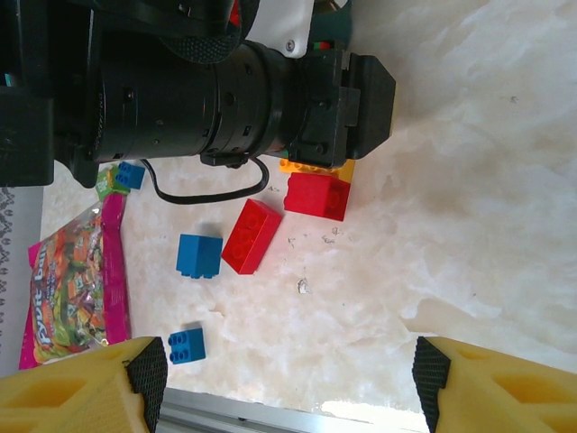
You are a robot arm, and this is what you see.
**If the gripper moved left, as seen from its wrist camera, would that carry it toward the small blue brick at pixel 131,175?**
Yes

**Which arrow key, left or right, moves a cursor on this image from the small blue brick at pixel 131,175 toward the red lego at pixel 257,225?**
Right

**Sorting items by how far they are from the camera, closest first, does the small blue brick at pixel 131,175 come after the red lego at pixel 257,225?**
Yes

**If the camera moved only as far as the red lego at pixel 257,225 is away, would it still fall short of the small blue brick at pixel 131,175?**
Yes

